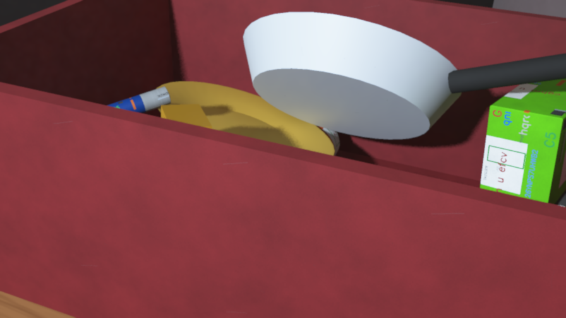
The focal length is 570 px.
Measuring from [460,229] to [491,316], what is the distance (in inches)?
2.61

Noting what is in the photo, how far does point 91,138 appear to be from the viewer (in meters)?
0.405

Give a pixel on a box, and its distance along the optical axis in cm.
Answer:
[527, 142], 51.2 cm

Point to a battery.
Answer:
(144, 101)

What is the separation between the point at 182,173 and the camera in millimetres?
390

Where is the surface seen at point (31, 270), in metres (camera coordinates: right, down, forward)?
(-0.224, 0.100, 0.512)

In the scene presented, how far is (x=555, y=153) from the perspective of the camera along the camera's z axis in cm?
49.9

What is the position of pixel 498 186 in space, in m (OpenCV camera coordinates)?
(0.204, 0.026, 0.544)

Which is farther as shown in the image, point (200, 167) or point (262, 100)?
point (262, 100)

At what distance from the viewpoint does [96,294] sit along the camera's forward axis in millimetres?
494

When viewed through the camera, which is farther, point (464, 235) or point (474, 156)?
point (474, 156)

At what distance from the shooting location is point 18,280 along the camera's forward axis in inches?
20.74

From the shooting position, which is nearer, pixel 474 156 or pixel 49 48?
pixel 49 48

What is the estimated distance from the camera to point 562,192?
22.06 inches

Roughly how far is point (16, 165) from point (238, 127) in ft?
0.844

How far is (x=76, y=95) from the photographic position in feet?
2.091

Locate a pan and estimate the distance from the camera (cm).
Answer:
(367, 74), 51.6 cm

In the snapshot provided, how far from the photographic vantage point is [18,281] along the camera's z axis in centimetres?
52.8

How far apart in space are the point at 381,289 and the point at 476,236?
0.077 m

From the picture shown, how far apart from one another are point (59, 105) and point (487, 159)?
1.243 feet
